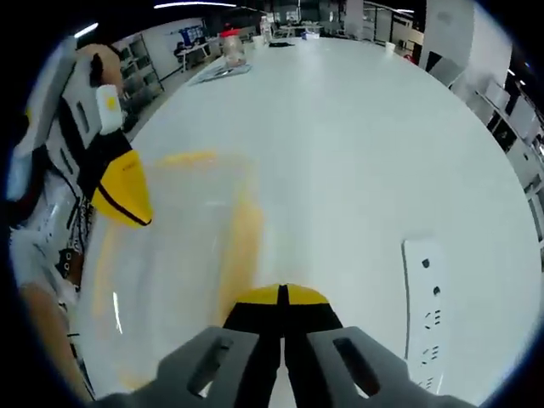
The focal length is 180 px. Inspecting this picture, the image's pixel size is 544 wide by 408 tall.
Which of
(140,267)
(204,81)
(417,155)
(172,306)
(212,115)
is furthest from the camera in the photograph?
(204,81)

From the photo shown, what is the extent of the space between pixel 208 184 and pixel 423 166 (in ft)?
1.013

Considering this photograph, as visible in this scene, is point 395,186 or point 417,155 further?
point 417,155

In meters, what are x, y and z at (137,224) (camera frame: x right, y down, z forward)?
(-0.104, 0.013, 0.098)

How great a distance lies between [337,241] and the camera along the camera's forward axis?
6.50 inches

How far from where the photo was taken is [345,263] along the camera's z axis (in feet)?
0.505

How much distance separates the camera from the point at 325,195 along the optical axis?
0.632ft

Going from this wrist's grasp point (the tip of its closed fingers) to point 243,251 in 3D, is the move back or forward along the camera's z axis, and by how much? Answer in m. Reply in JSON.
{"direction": "forward", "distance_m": 0.043}

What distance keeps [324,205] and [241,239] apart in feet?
0.305

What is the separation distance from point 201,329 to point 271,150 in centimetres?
23.4

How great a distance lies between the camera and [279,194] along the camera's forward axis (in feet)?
0.656

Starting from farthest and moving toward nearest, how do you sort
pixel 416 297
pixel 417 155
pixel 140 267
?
pixel 417 155, pixel 140 267, pixel 416 297

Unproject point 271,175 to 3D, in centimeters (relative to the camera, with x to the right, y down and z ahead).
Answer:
(-1.2, -3.9, 21.5)

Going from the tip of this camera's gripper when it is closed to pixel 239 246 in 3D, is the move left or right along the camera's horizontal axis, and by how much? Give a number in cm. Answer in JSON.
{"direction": "left", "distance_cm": 5.4}

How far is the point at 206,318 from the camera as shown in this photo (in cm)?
13.9

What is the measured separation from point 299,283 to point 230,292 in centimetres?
6.5

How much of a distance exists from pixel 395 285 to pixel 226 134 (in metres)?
0.312

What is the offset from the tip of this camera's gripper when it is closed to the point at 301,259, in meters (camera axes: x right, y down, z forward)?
(0.007, -0.007, 0.034)

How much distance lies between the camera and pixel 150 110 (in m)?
2.137

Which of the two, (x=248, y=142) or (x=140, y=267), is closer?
(x=140, y=267)

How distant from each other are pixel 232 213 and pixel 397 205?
18.9 cm

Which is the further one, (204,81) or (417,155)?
(204,81)

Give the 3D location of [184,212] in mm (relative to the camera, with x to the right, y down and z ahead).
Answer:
(-122, 6, 203)

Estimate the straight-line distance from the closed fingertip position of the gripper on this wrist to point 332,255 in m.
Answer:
0.050

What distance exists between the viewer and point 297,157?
8.86 inches

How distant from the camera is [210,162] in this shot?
24.1 centimetres

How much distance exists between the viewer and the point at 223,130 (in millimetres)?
279
